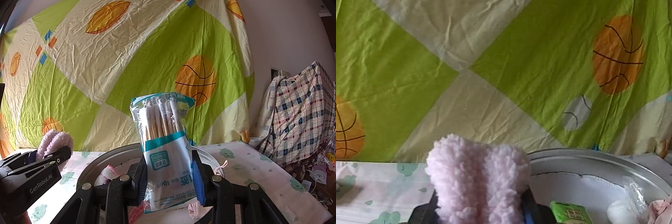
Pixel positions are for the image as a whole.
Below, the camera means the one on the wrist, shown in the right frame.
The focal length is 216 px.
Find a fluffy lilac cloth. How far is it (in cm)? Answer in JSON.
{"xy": [479, 203], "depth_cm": 9.4}
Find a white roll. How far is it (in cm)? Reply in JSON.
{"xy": [623, 217], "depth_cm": 21.5}
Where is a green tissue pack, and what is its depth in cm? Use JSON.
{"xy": [572, 215], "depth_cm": 21.8}
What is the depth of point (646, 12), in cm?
29.1
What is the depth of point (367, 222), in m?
0.248
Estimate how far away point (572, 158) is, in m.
0.322
